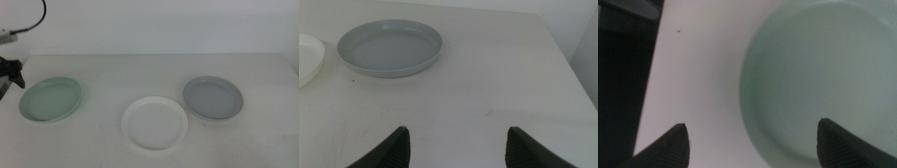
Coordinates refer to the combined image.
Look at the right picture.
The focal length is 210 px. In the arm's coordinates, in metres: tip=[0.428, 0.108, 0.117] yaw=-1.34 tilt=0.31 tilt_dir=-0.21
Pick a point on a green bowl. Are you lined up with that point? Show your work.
Green bowl: pixel (822, 70)
Going straight down, the gripper lands at: (739, 109)
Offset right in the image ≈ 0.082 m
Offset up in the image ≈ 0.035 m
Image right, in the arm's axes = (cos(yaw), sin(yaw)) = (cos(-1.34), sin(-1.34)) = (0.229, -0.973)
Image up, in the arm's axes = (-sin(yaw), cos(yaw)) = (0.973, 0.229)
Move = offset right * image right + offset up * image up = 0.082 * (0.229, -0.973) + 0.035 * (0.973, 0.229) = (0.053, -0.072) m
Goal = tip + move = (0.428, 0.108) + (0.053, -0.072) = (0.481, 0.036) m
Length of the move = sqrt(0.053^2 + (-0.072)^2) = 0.089 m
Lined up (within 0.02 m)? 0.089 >= 0.02, so no
